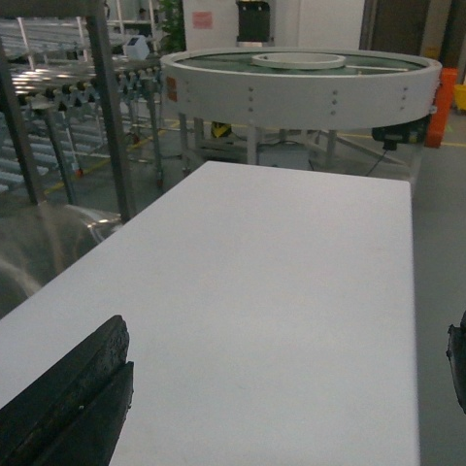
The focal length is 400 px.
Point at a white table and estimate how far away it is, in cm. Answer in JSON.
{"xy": [270, 292], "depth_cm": 53.4}
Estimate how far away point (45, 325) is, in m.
0.468
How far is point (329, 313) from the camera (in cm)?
49.7
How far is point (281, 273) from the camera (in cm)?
57.6
